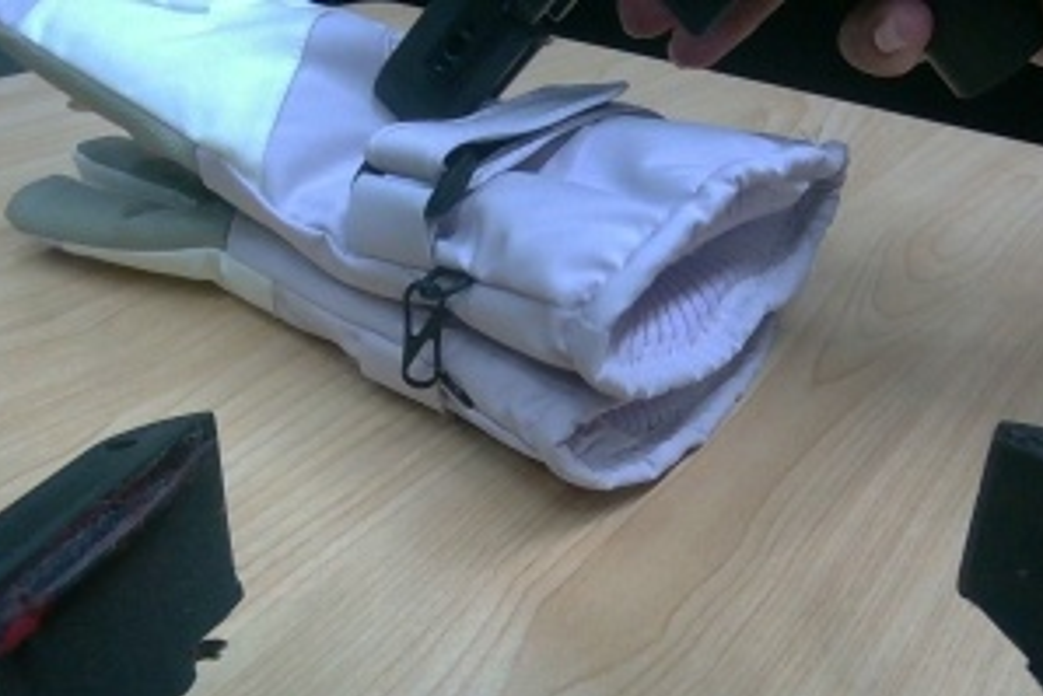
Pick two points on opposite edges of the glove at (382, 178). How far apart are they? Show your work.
Physical size ≈ 20.7 cm
Opposite edges: (71, 94), (794, 290)
Size in the image = √((794 - 71)² + (290 - 94)²) = 749 px
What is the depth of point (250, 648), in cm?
14.5
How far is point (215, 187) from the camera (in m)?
0.201
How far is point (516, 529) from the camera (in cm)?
16.8
